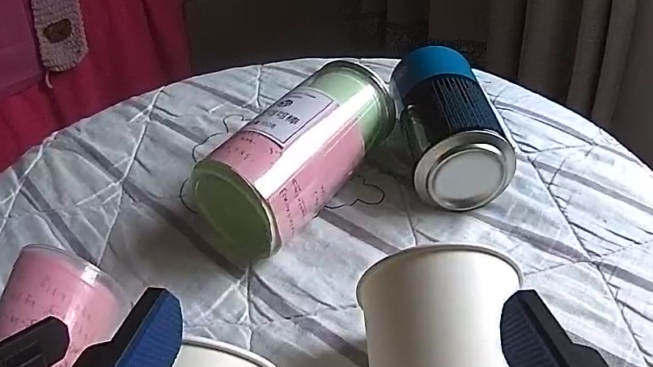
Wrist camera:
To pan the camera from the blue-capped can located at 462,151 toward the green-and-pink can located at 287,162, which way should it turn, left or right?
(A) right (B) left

B

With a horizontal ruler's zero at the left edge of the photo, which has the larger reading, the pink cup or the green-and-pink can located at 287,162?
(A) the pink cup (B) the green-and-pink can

B

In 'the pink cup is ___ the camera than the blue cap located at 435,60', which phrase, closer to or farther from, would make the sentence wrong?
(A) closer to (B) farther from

B

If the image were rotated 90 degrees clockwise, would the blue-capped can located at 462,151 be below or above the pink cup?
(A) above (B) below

B

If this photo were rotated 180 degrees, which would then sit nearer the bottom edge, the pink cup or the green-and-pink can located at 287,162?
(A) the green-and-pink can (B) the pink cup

A

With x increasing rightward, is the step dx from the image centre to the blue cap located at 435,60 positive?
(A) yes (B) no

A

